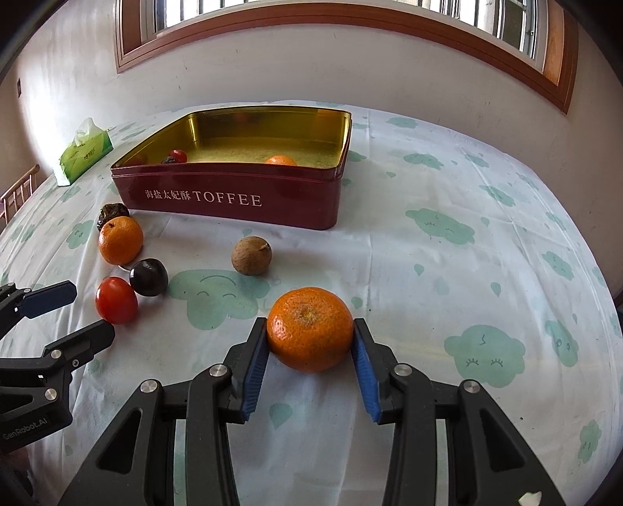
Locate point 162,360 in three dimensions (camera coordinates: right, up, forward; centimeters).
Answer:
(-8.5, -5.5, 11.2)

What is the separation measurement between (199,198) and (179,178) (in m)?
0.025

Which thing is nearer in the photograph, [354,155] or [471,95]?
[354,155]

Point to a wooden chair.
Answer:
[16,195]

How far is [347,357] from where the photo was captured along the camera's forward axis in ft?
0.392

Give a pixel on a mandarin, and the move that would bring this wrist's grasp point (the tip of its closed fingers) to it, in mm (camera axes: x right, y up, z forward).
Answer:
(310,329), offset (-1, 9, -31)

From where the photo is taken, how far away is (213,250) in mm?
166

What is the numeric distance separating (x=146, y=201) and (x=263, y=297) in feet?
0.530

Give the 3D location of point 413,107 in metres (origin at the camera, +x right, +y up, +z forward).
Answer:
(0.269, 0.409, 0.485)

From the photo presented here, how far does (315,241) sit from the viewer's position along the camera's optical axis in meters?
0.174

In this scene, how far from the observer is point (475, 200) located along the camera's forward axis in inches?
9.07

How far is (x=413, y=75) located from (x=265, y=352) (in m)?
0.665

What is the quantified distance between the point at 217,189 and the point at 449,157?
1.129 feet

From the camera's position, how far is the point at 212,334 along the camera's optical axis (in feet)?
0.413

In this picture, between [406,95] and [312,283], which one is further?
[406,95]

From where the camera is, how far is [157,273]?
13.1 centimetres

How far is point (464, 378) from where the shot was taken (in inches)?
4.29

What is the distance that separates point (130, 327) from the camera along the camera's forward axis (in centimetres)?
12.2

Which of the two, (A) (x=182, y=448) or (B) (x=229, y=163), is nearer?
(A) (x=182, y=448)
